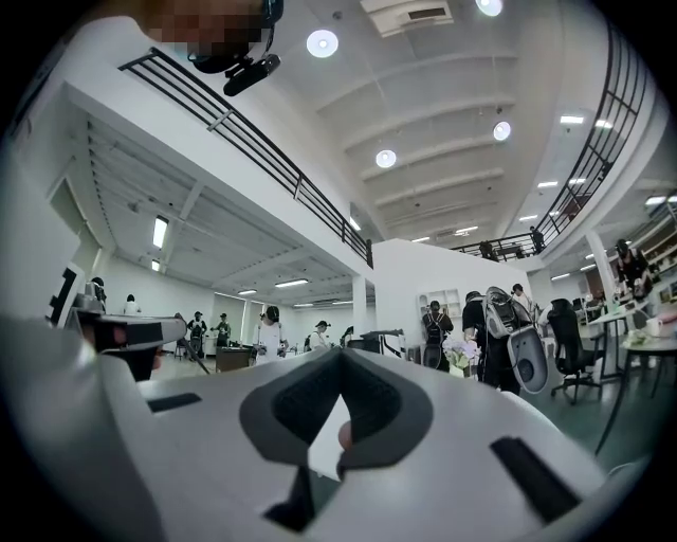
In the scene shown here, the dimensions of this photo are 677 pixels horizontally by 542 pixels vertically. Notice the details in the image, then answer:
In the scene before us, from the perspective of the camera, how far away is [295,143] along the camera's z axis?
3.048 m

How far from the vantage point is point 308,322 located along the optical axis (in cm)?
847.9

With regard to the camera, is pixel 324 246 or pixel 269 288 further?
pixel 269 288

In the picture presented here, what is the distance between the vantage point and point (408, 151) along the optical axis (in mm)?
4661

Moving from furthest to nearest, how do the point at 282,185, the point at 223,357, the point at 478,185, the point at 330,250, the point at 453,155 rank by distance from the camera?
the point at 478,185, the point at 453,155, the point at 223,357, the point at 330,250, the point at 282,185

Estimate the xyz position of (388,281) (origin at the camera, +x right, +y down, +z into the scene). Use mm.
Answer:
(1402, 313, 4546)

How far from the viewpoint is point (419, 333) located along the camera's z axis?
358.2 centimetres

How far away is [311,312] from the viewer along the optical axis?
8.605m

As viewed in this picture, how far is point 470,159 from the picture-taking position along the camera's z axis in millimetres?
4382

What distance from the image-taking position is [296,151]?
303.1 cm

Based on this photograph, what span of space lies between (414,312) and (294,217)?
3572 mm

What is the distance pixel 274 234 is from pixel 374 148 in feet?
15.423

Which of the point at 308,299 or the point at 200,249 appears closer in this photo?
the point at 200,249

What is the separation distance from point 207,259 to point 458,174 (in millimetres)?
9322

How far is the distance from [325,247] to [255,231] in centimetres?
128.7

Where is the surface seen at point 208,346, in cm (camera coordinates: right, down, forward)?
(-541.0, 313.6, 508.3)

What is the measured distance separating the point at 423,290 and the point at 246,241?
430.1cm

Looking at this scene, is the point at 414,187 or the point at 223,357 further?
the point at 414,187

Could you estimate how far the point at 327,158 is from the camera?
3.745 meters

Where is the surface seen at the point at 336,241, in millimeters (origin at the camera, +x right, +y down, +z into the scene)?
(-79, -592, 3281)

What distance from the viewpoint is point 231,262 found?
12.302 feet

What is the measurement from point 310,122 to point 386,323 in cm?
583.6

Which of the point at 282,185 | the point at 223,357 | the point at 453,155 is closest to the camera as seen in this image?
the point at 282,185
